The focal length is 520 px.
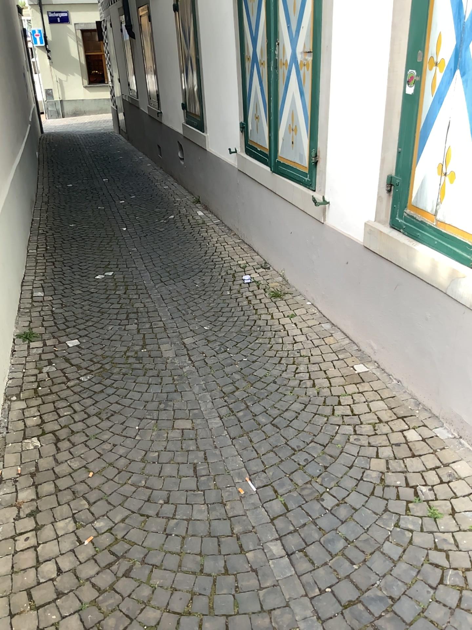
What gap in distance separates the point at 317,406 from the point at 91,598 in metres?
1.42

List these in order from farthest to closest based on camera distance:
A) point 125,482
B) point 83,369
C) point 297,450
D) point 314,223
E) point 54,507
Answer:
point 314,223 → point 83,369 → point 297,450 → point 125,482 → point 54,507

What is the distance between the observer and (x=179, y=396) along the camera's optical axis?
292 centimetres

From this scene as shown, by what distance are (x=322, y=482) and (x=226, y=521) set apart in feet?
1.50

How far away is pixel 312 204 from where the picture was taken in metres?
3.56

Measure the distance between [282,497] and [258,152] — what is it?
9.99 ft

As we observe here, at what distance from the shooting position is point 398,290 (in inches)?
108

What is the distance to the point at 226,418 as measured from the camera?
273 centimetres

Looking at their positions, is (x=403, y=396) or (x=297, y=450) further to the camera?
(x=403, y=396)

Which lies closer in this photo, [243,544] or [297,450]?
[243,544]

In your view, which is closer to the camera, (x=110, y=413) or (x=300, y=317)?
(x=110, y=413)

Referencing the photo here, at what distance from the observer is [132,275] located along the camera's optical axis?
180 inches

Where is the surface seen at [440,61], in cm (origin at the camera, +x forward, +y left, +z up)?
(215, -84, 101)

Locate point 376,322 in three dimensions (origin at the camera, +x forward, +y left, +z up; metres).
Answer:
(3.02, -0.82, -0.08)

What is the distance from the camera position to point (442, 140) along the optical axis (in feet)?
7.30

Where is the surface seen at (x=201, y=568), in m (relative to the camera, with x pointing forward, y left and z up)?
(1.90, 0.12, -0.95)

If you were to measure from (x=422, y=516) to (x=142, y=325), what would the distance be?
2296 millimetres

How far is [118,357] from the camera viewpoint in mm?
3301

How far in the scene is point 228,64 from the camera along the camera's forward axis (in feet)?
15.6

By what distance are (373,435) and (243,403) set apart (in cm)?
71

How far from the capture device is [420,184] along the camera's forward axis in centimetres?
243

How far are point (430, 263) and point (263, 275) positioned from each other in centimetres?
206

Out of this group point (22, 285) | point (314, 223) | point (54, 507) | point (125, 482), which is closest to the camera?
point (54, 507)
